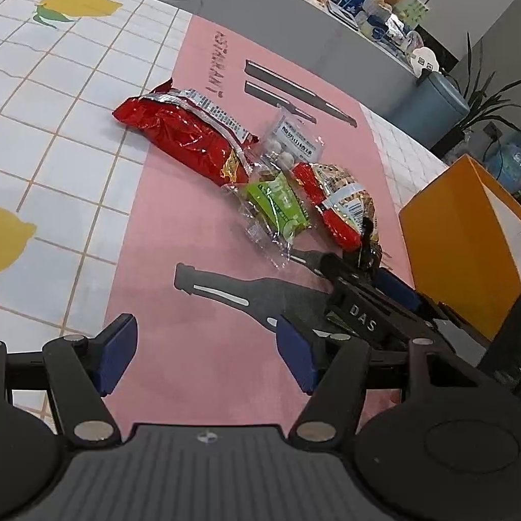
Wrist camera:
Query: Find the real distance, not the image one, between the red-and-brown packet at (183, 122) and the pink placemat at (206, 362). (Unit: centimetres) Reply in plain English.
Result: The red-and-brown packet at (183, 122) and the pink placemat at (206, 362) are 17.1 centimetres apart.
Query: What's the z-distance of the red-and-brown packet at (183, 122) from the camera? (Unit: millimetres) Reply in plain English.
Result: The red-and-brown packet at (183, 122) lies at roughly 276 millimetres from the camera.
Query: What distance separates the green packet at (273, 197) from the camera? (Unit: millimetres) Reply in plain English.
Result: Measured from the camera, the green packet at (273, 197) is 254 millimetres away.
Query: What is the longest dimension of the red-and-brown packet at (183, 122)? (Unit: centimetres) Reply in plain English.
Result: The real-world length of the red-and-brown packet at (183, 122) comes to approximately 10.6 centimetres.
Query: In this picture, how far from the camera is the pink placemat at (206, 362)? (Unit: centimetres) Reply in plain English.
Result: The pink placemat at (206, 362) appears at a camera distance of 21.0 centimetres.
